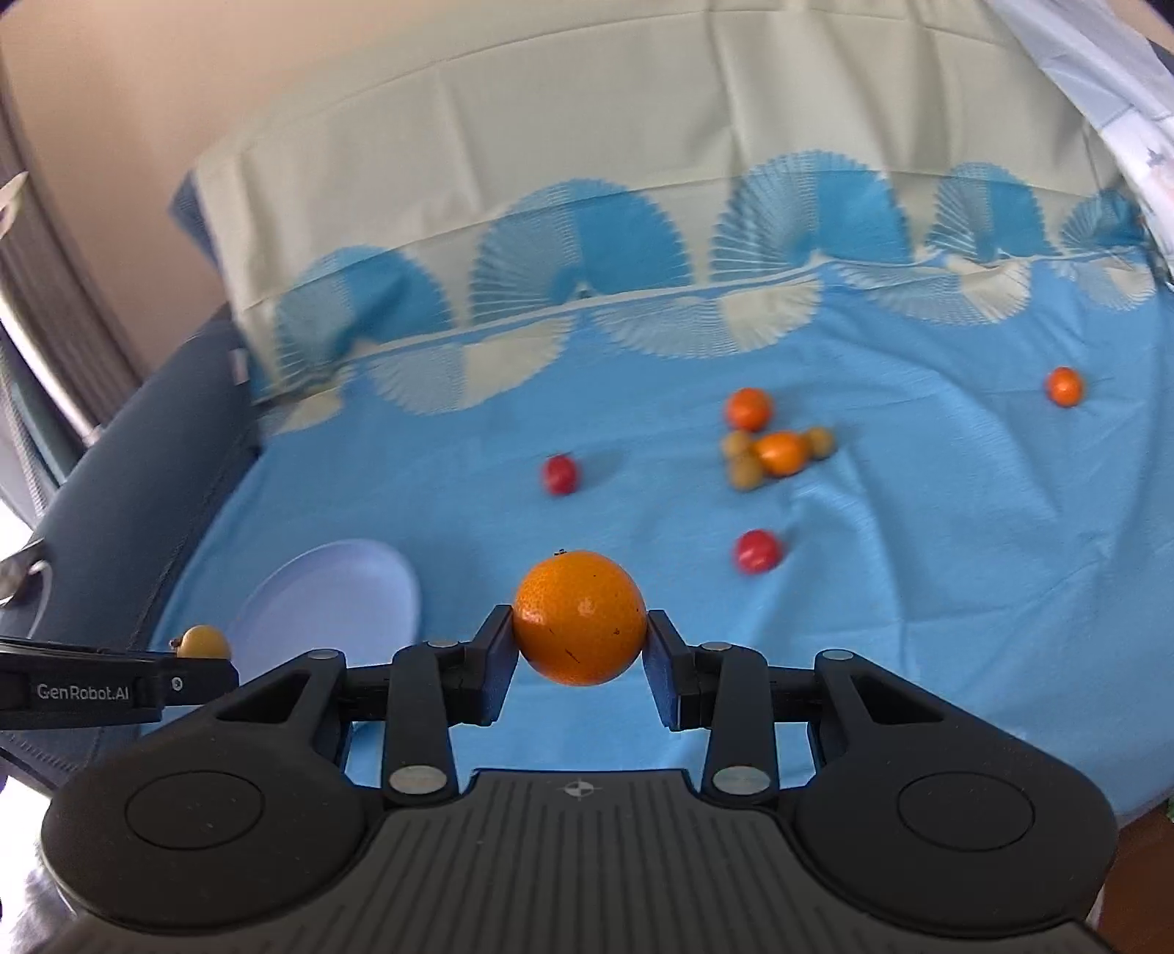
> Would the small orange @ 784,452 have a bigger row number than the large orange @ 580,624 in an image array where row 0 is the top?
No.
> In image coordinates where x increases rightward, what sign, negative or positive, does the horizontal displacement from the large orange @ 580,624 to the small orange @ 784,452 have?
Positive.
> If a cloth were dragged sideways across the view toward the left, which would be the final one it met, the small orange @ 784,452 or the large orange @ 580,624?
The large orange.
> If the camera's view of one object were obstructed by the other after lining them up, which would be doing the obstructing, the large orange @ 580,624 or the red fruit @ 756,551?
The large orange.
